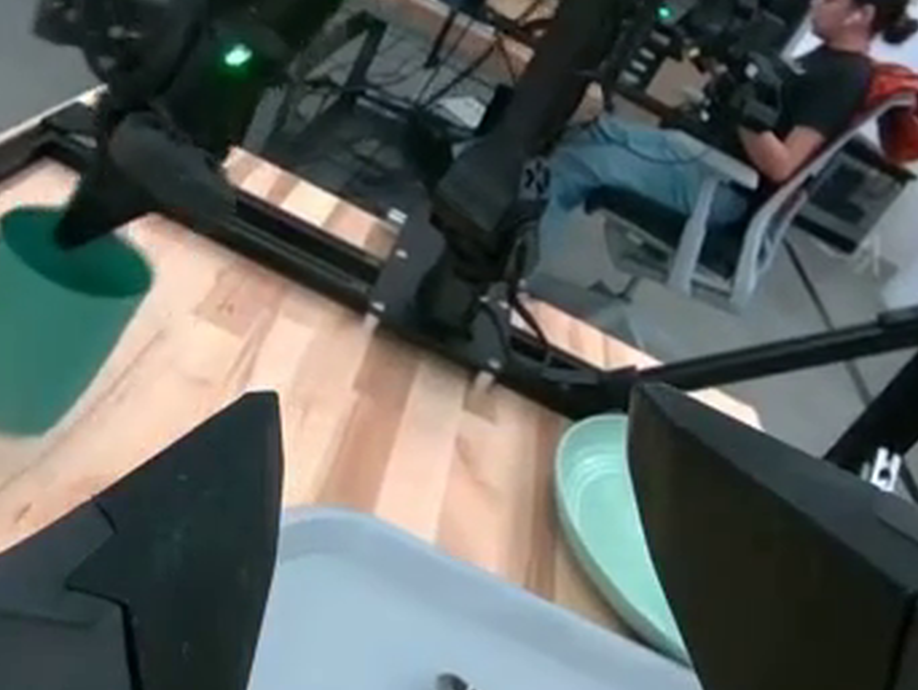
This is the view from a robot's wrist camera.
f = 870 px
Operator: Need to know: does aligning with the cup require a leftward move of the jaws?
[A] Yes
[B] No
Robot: [A]
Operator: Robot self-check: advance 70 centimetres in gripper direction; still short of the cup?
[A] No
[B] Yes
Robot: [A]
